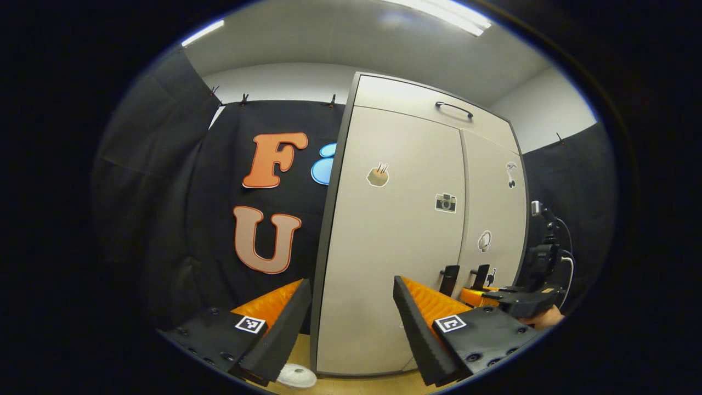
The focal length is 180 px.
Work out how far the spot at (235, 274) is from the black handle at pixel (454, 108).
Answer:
Approx. 107.7 cm
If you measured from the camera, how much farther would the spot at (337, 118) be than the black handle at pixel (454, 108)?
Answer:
Approx. 46.2 cm
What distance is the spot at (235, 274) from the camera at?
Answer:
Approx. 59.7 cm
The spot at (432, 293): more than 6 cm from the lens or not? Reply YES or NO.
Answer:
YES
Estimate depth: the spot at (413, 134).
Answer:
Approx. 32.4 cm
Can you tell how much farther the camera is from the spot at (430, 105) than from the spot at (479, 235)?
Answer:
Approx. 6.3 cm
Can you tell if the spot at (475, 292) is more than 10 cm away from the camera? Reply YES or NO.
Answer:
YES
